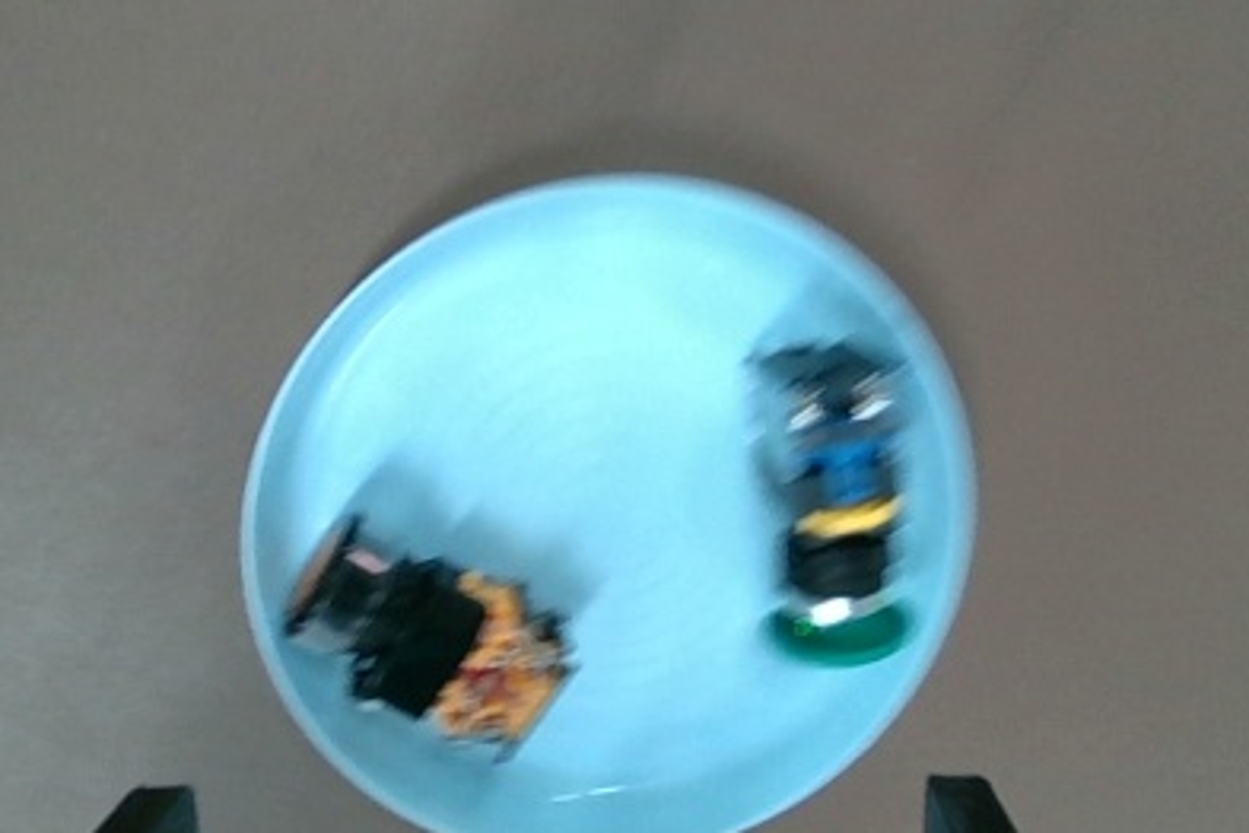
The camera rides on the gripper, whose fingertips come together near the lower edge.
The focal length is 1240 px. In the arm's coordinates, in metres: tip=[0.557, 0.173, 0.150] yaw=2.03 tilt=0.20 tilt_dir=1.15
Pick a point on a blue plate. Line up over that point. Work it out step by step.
Blue plate: at (525, 395)
Where the gripper would land: (523, 434)
Gap right in the image ≈ 0.001 m
Gap up in the image ≈ 0.011 m
Image right, in the arm's axes = (cos(yaw), sin(yaw)) = (cos(2.03), sin(2.03)) = (-0.443, 0.896)
Image up, in the arm's axes = (-sin(yaw), cos(yaw)) = (-0.896, -0.443)
Move = gap right · image right + gap up · image up = 0.001 · (-0.443, 0.896) + 0.011 · (-0.896, -0.443) = (-0.010, -0.004) m
New position = tip + move = (0.557, 0.173) + (-0.010, -0.004) = (0.547, 0.169) m
Length of the move = √((-0.010)² + (-0.004)²) = 0.011 m
Lined up before the move (within 0.02 m)? 0.011 < 0.02, so yes
